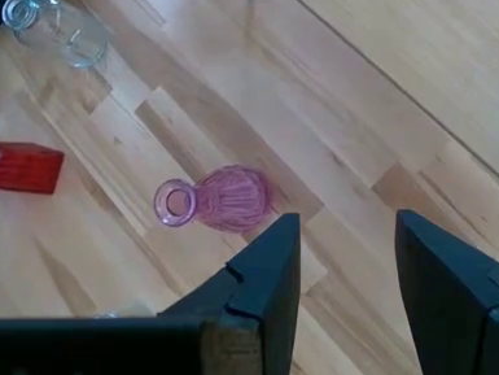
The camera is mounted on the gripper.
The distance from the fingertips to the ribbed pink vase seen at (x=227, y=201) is 26.5cm.
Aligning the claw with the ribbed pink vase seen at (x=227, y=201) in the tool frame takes 8.1cm left and 10.8cm down.
